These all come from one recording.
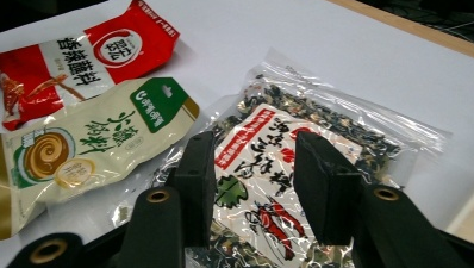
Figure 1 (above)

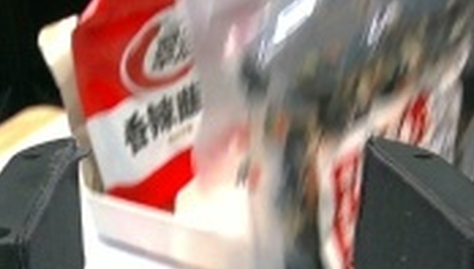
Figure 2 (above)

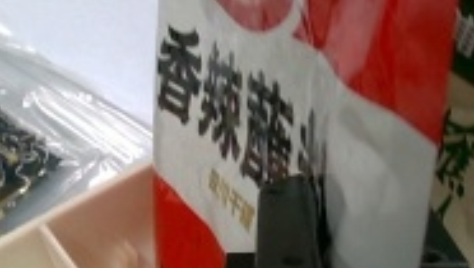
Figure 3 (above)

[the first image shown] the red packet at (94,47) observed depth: 34.7 cm.
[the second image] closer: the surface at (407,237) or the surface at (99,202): The surface at (407,237).
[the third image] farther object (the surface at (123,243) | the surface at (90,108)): The surface at (90,108).
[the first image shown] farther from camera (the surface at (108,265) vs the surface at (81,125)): The surface at (81,125).
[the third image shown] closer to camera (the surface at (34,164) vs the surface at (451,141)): The surface at (451,141).
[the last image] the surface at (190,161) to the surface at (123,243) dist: 7.2 cm.
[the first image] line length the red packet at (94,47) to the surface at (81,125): 15.4 cm.
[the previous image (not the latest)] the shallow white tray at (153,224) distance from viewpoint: 42.3 cm.
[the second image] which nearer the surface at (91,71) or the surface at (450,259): The surface at (450,259).
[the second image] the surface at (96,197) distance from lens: 43.3 cm.
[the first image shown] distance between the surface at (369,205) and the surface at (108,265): 6.5 cm.
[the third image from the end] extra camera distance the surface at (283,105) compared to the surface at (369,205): 19.1 cm.
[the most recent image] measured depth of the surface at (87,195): 19.1 cm.
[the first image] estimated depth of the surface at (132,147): 22.9 cm.
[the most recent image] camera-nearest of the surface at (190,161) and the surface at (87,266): The surface at (190,161).
